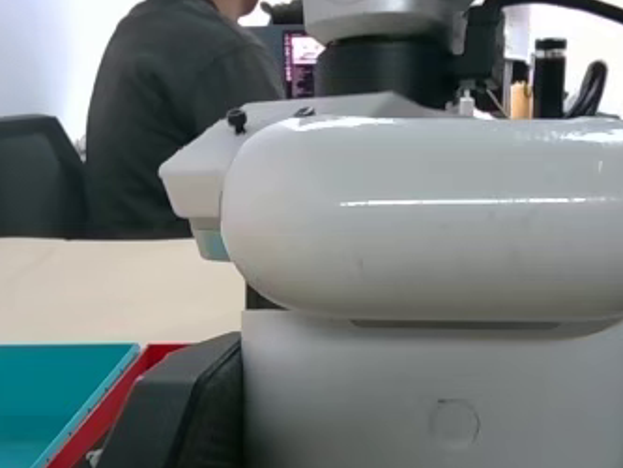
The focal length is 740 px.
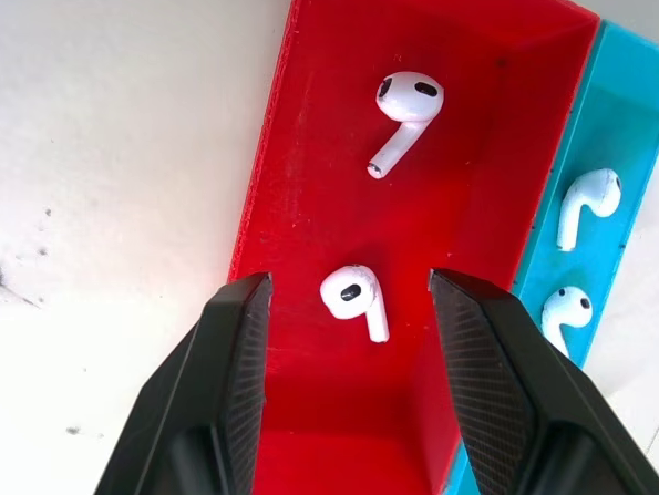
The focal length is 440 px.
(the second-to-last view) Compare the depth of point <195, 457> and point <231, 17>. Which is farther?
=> Depth comparison of point <195, 457> and point <231, 17>: the farther is point <231, 17>.
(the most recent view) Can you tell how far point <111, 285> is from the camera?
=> The camera sees point <111, 285> at a depth of 16.6 centimeters.
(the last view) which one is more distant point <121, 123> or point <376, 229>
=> Looking at point <121, 123> and point <376, 229>, the one further back is point <376, 229>.
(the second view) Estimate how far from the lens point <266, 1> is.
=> Along the camera's viewing axis, point <266, 1> is 16.1 centimeters out.
